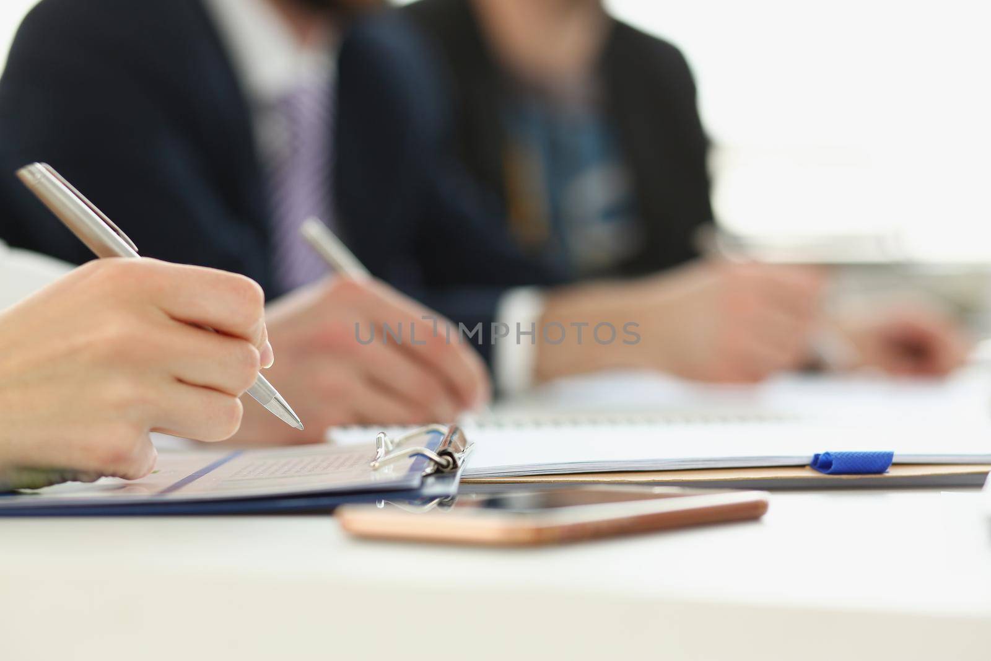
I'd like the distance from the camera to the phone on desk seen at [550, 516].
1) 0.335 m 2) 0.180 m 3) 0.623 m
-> 1
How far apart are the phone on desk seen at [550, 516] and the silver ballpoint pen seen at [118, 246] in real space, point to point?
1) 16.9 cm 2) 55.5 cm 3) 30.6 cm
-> 1
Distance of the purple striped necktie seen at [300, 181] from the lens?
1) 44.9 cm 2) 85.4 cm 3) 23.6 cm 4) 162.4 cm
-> 2
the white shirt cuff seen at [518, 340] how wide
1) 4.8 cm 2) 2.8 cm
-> 2
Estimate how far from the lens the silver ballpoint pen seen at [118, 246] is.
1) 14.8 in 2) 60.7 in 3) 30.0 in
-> 1
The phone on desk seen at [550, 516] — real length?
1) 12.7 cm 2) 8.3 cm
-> 1
